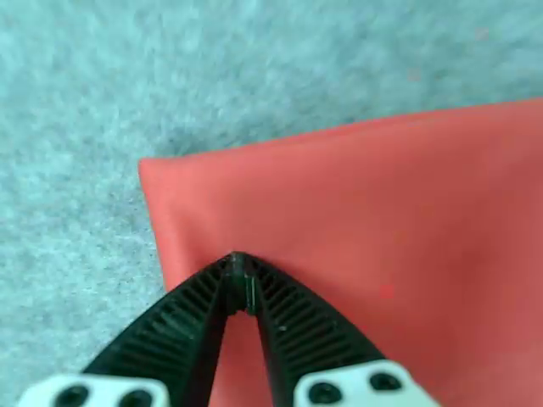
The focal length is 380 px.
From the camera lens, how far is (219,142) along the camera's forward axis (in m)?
0.130

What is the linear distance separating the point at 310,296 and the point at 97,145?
3.31 inches

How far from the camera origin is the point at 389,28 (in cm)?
12.6

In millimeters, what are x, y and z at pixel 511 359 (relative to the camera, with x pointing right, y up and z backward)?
(89, -58, -140)

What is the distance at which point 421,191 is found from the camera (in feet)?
0.414

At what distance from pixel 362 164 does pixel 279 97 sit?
3.5 cm

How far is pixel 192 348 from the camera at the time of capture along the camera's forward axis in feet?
0.288

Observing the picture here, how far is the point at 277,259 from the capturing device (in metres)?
0.130

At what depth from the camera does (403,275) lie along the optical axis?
0.133 meters

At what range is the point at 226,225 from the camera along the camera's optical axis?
4.95 inches

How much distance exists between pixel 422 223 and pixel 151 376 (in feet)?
0.311

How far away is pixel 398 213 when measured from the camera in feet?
0.420

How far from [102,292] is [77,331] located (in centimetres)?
1.8

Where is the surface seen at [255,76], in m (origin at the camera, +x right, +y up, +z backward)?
(-0.003, 0.040, -0.126)

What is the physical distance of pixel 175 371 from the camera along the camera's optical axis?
3.22 inches

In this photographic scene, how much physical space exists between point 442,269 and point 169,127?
0.104 meters

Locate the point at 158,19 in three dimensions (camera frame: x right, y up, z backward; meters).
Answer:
(-0.033, 0.057, -0.122)

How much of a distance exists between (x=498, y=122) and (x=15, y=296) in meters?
0.170
